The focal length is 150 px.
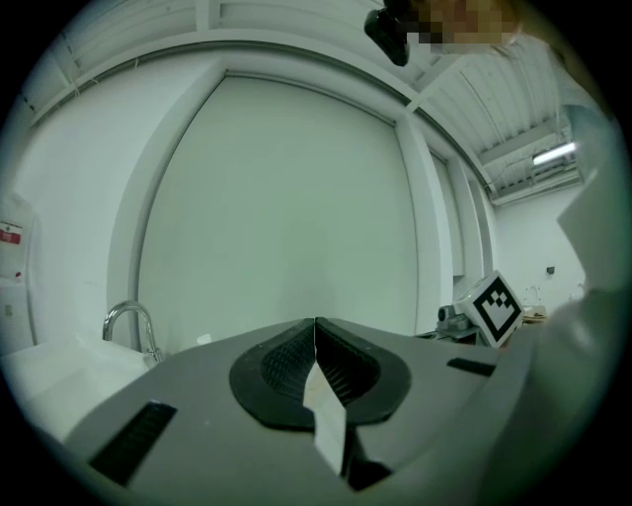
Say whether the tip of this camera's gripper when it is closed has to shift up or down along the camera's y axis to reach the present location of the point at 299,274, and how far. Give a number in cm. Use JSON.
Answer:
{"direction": "down", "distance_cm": 4.4}

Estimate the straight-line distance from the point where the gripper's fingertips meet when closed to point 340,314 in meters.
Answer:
0.61

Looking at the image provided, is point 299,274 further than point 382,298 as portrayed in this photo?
No

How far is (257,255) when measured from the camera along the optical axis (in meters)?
0.57

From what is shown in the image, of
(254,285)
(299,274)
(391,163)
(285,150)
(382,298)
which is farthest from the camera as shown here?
(391,163)

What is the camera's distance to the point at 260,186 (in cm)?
61.6

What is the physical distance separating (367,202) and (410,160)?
67.5cm

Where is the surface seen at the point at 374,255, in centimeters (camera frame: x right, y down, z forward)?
(32.1, 2.3, 77.6)

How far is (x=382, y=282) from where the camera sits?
0.77 m

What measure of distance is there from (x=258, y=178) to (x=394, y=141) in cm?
124.3

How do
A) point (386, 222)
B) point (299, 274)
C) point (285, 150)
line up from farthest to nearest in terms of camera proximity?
point (386, 222), point (285, 150), point (299, 274)

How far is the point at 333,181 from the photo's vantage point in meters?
0.75

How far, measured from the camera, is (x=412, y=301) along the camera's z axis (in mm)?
850

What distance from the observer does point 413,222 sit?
0.95 m

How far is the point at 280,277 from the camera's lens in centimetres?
59.1

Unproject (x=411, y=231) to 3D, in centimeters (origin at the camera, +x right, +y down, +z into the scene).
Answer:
(66.3, -13.5, 92.5)

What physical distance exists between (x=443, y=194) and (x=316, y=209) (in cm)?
153.6

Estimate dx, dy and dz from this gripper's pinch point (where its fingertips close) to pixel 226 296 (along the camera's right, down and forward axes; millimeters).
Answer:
(-347, 122, 398)

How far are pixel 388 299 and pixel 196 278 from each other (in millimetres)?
937

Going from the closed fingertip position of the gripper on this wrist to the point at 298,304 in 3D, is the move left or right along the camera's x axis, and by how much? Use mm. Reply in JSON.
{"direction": "left", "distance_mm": 78}

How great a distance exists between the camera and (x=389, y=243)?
830mm

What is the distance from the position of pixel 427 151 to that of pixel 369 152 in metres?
0.60

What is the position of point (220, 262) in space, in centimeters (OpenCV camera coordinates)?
(-36.8, 4.4, 52.1)

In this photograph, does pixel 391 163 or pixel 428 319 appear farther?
pixel 391 163

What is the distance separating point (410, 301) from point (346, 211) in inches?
27.79

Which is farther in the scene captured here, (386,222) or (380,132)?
(380,132)

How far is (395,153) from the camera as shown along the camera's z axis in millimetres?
1023
